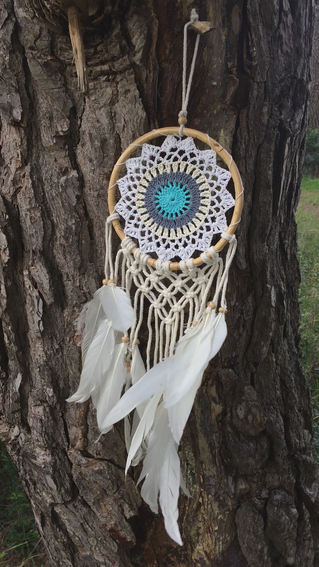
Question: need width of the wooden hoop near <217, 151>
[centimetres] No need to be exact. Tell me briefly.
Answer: Roughly 18 cm.

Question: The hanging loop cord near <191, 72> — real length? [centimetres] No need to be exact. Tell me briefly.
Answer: That's around 15 cm.

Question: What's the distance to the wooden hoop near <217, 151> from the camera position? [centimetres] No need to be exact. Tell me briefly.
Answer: About 54 cm from the camera.

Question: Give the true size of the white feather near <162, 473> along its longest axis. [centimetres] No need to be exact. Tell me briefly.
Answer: Best guess, 18 cm.

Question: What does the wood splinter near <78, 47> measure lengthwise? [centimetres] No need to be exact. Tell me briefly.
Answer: Maybe 10 cm.

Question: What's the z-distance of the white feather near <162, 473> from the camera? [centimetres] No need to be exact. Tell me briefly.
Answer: 58 cm or so.

